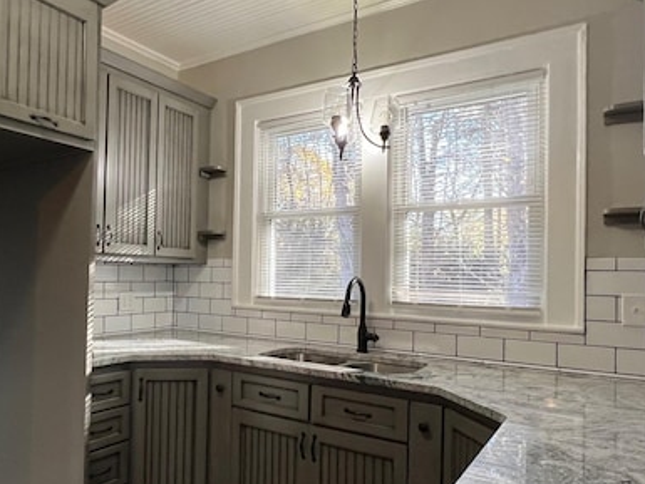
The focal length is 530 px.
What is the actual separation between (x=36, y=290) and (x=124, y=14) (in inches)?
65.5

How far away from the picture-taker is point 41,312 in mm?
2108

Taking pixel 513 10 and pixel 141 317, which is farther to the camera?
pixel 141 317

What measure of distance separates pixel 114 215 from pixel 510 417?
206 centimetres

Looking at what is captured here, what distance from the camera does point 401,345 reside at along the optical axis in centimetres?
269

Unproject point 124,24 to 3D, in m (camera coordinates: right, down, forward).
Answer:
(-1.15, -1.26, 3.01)

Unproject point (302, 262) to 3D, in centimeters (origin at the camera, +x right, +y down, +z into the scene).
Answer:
(-13, 12, 304)

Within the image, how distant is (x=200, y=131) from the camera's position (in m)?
3.26

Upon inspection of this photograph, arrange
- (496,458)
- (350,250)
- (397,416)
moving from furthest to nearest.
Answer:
(350,250) → (397,416) → (496,458)

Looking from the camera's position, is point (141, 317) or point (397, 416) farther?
point (141, 317)

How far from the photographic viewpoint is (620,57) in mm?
2357

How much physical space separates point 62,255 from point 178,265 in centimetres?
135

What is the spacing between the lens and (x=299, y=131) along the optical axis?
311 cm

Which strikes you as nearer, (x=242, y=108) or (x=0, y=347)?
(x=0, y=347)

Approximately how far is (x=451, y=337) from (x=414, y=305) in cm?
23

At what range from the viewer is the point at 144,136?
2.85 m

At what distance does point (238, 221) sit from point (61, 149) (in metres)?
1.33

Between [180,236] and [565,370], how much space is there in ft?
6.85

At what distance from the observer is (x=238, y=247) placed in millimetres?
3203

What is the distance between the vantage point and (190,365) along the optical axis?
244cm

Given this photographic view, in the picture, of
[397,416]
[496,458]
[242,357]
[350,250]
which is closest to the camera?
[496,458]

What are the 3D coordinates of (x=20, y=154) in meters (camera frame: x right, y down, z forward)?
(-1.27, -0.37, 2.10)

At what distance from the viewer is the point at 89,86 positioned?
1.99 meters
